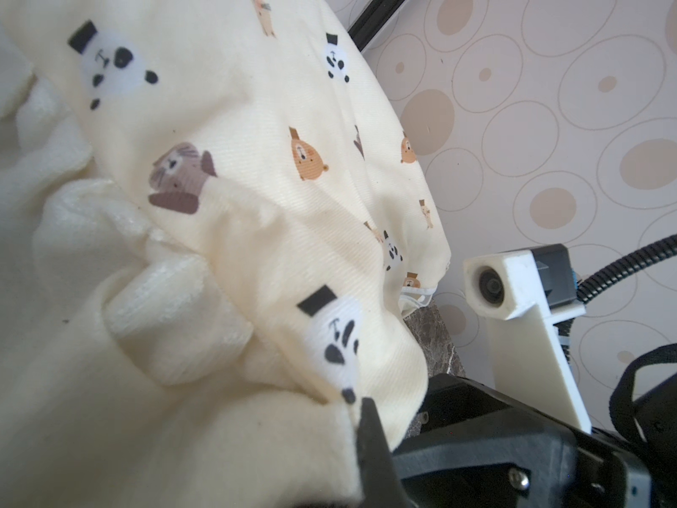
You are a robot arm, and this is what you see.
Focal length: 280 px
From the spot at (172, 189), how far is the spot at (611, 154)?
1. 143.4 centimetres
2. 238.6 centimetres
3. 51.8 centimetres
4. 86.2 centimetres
3. 51.8 centimetres

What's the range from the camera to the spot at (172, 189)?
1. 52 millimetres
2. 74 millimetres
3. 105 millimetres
3. 105 millimetres

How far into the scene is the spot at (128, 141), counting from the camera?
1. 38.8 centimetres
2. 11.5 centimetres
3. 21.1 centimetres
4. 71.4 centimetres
2. 11.5 centimetres

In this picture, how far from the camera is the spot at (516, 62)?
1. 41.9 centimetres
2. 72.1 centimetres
1. 41.9 centimetres

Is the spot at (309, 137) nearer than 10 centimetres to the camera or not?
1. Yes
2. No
2. No

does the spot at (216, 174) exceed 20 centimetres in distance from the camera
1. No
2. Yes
1. No

